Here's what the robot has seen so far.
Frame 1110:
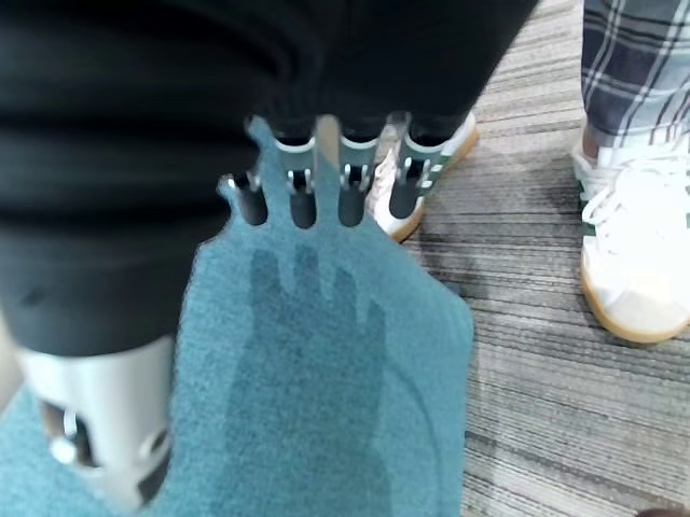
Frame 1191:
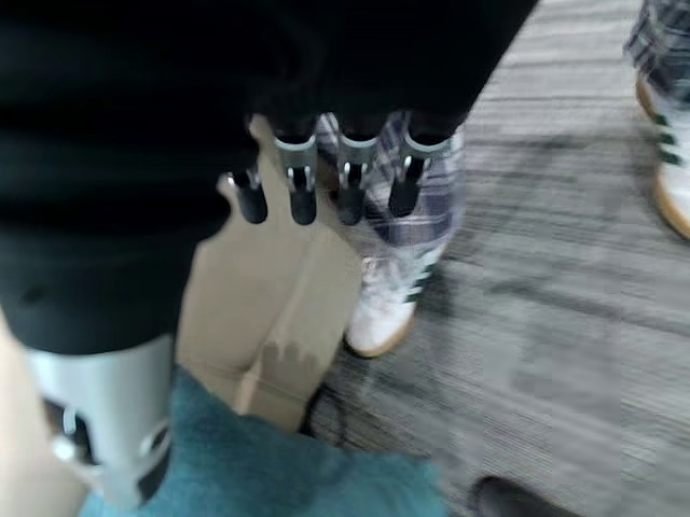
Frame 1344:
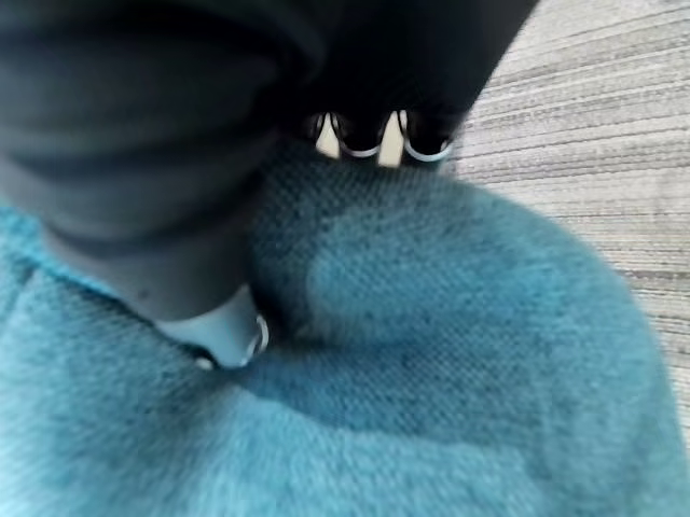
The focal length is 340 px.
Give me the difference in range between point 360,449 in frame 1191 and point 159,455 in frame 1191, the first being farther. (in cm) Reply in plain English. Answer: Close to 38.4 cm.
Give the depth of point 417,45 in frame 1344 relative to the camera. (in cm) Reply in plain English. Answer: It's about 6.5 cm away.
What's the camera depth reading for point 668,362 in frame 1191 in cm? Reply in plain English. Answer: Around 38.3 cm.
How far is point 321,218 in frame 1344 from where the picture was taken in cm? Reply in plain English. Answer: Approximately 8.1 cm.
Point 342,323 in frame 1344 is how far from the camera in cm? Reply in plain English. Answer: It's about 8.6 cm away.
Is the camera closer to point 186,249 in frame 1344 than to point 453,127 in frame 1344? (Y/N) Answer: Y
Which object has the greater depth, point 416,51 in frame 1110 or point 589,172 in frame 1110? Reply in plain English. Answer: It would be point 589,172 in frame 1110.
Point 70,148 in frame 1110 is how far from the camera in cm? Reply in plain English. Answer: Maybe 4.4 cm.
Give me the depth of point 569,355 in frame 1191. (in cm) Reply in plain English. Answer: Point 569,355 in frame 1191 sits about 42.3 cm away.
